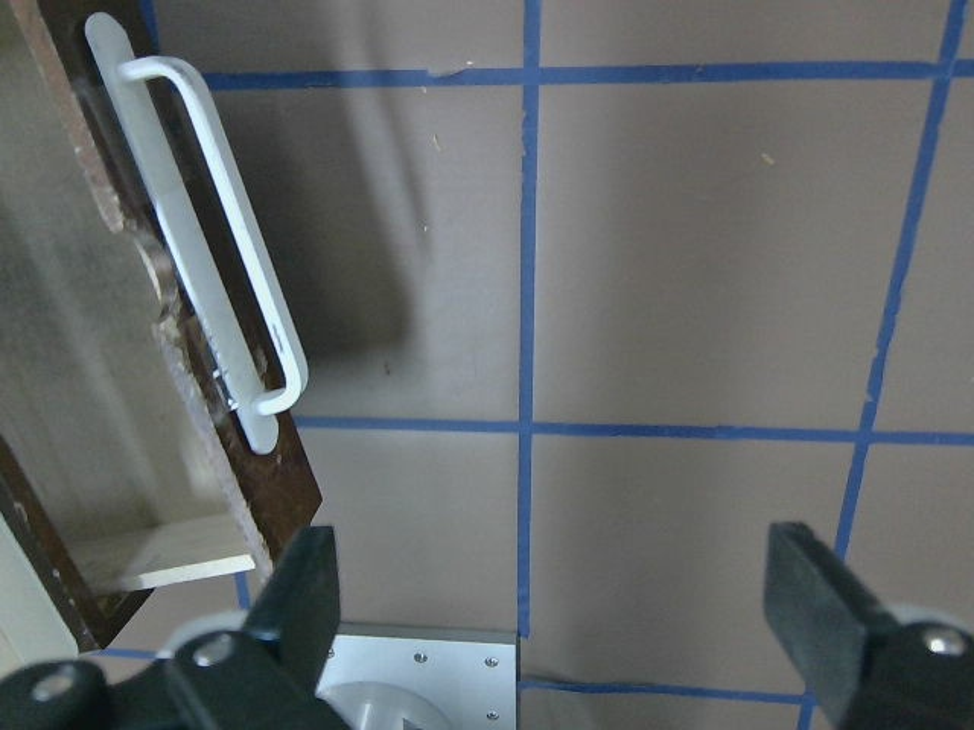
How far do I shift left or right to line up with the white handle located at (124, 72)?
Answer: 17.1 cm to the left, approximately.
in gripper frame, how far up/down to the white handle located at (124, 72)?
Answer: Move 12.8 cm up.
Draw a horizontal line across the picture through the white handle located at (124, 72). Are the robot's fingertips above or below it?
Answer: The robot's fingertips appear below the white handle located at (124, 72) in the picture.
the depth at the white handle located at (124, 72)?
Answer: It's 29.6 cm away.
